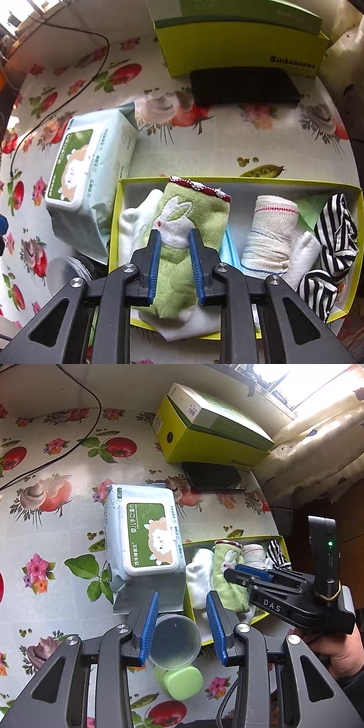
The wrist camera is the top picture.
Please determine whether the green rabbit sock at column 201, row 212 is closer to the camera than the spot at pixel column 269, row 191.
Yes.
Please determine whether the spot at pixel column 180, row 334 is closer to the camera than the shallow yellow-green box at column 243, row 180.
Yes.
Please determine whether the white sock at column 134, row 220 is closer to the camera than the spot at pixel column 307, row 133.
Yes.
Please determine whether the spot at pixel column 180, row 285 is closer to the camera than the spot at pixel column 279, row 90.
Yes.
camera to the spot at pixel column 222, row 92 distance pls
209 millimeters.
